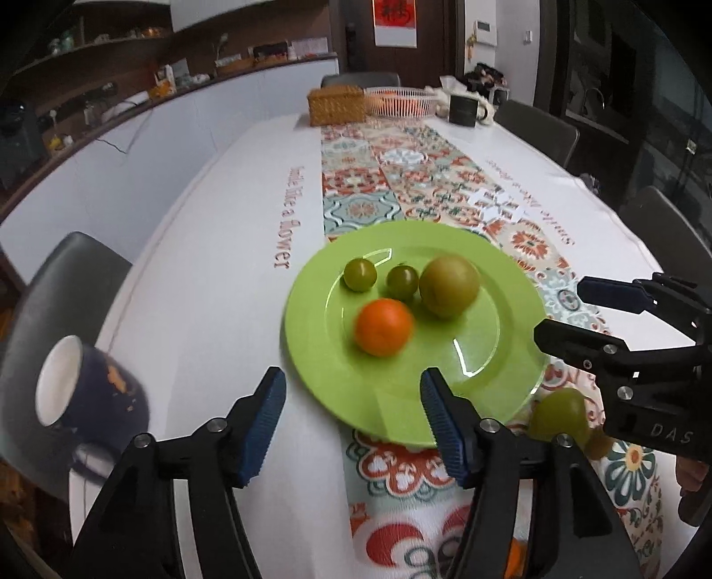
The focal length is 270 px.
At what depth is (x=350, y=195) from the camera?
1.183ft

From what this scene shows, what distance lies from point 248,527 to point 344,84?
1.354m

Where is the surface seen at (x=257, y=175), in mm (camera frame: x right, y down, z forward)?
(-175, -235, 444)

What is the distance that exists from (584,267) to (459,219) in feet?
0.592

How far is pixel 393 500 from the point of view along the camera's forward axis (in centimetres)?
13.7

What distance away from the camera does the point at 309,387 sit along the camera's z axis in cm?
16.9

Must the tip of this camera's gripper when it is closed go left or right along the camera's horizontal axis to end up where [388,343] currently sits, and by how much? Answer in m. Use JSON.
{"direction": "right", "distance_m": 0.023}

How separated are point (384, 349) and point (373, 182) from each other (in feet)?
0.965

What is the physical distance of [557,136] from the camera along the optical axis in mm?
485

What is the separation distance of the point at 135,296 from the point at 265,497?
288 mm

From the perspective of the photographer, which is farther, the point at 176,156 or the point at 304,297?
the point at 176,156

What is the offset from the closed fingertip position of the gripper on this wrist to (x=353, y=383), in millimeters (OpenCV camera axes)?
(1, 19, 46)

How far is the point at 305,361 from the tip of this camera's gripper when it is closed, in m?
0.062

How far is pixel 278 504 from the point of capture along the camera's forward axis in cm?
13.7

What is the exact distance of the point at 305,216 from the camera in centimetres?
33.3

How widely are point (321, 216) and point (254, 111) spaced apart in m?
1.627

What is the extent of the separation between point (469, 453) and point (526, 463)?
0.065 feet

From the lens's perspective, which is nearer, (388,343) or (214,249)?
(388,343)

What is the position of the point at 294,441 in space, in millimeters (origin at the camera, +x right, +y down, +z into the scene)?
(-40, 94, 166)

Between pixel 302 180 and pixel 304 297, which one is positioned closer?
pixel 304 297

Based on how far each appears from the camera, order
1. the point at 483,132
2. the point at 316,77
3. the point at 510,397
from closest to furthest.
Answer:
the point at 510,397 < the point at 483,132 < the point at 316,77

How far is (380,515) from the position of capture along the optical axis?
13.1 cm

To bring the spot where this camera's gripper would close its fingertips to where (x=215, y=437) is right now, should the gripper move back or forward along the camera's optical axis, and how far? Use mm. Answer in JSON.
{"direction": "back", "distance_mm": 61}

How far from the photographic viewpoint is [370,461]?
0.508ft

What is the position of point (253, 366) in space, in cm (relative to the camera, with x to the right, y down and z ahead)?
(-7.9, 5.0, 20.4)

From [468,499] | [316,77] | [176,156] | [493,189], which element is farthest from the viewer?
[316,77]

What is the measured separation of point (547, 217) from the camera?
1.050ft
